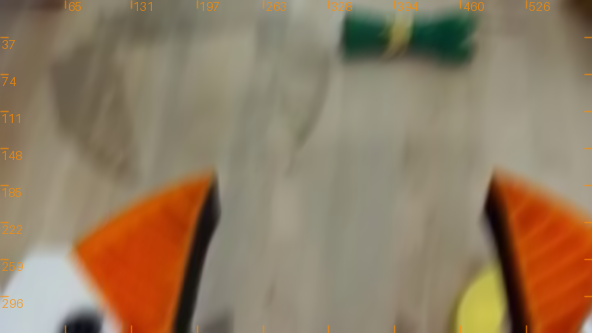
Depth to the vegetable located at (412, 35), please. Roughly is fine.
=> 0.41m
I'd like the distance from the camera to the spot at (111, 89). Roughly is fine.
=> 0.39m
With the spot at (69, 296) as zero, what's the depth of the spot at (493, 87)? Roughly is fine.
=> 0.29m
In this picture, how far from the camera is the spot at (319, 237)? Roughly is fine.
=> 0.36m
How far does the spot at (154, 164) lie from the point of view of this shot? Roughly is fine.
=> 0.37m
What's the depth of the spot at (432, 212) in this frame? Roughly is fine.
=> 0.37m
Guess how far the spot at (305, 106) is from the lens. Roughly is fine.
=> 0.40m
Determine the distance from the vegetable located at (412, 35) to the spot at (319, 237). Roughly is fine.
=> 0.16m
